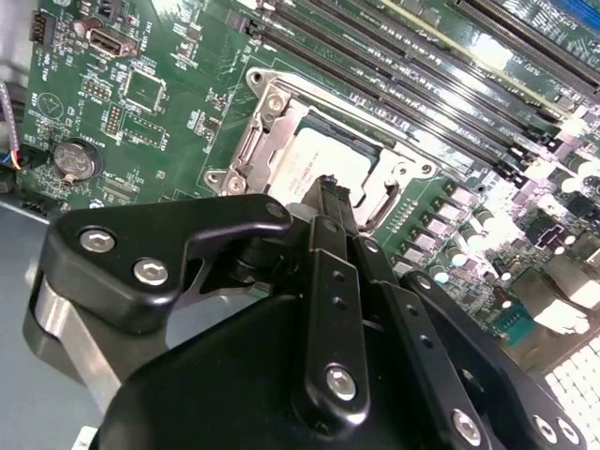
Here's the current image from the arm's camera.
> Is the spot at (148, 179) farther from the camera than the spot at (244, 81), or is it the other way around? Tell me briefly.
That's the spot at (148, 179).
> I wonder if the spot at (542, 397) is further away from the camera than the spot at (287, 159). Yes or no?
No.
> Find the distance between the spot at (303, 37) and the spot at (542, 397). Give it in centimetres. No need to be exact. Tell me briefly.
About 15 cm apart.
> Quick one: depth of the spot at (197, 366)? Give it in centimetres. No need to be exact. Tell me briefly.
Its depth is about 6 cm.
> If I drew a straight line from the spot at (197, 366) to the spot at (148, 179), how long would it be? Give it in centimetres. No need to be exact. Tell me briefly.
Approximately 15 cm.
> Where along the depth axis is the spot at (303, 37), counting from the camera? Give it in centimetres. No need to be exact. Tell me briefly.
16 cm.
